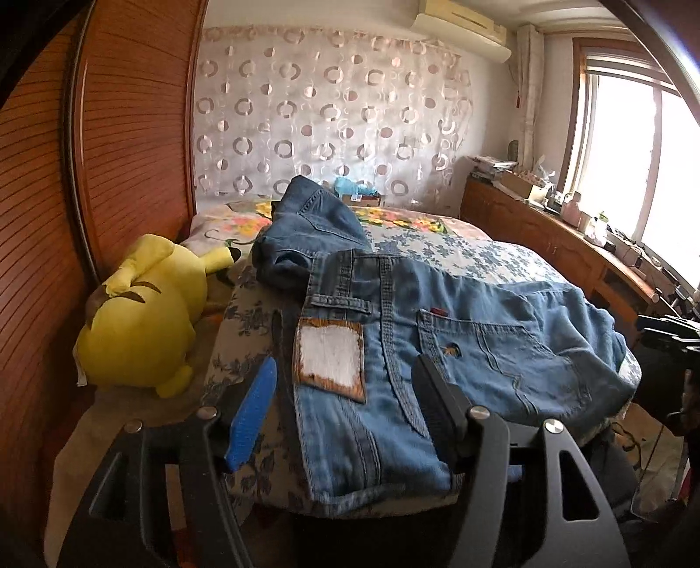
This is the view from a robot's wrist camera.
The point at x=412, y=75 sits 147 centimetres from the camera.
The camera is separated from the point at x=294, y=145 by 171 centimetres.
Measured point to point, the point at x=256, y=72 and the point at x=456, y=213 are 199 centimetres apart.
Of the point at x=456, y=213 and the point at x=256, y=72, the camera is closer to the point at x=256, y=72.
Between the point at x=378, y=81 and the point at x=412, y=75, the distance is 27 centimetres.
The point at x=378, y=81 appears at a camera distance of 149 centimetres.
